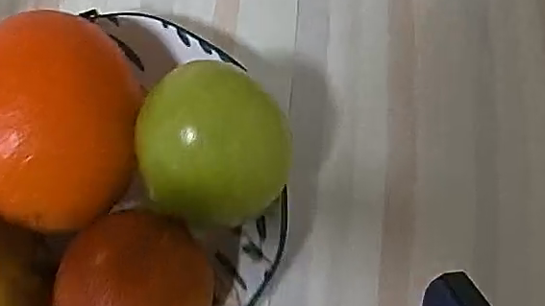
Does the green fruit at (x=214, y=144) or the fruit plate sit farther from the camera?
the fruit plate
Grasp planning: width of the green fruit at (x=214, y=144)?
around 0.050 m
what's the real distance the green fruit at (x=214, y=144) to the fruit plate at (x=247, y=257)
around 0.057 m
